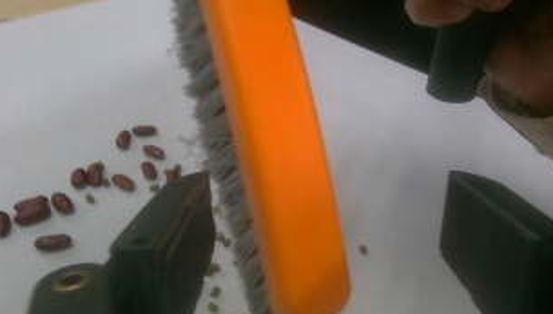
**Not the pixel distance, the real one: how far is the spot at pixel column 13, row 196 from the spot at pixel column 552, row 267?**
24.5 cm

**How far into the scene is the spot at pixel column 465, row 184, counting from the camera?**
8.9 cm

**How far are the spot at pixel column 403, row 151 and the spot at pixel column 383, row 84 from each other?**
11.3 cm

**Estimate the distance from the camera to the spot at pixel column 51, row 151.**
24.8 cm

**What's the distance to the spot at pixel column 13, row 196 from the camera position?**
21.8 cm

